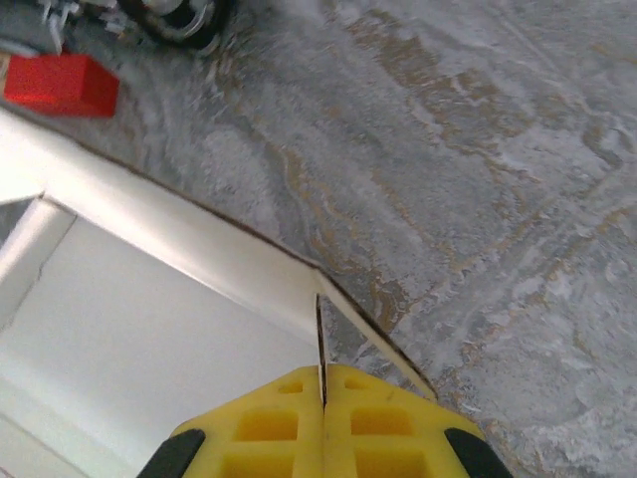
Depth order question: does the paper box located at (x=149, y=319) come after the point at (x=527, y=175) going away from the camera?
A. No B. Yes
B. Yes
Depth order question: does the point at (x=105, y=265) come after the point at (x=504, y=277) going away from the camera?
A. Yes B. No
A. Yes
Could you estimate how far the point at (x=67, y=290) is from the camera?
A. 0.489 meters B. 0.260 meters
B. 0.260 meters
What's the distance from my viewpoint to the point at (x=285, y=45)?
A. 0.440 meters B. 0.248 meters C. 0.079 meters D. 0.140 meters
B. 0.248 meters
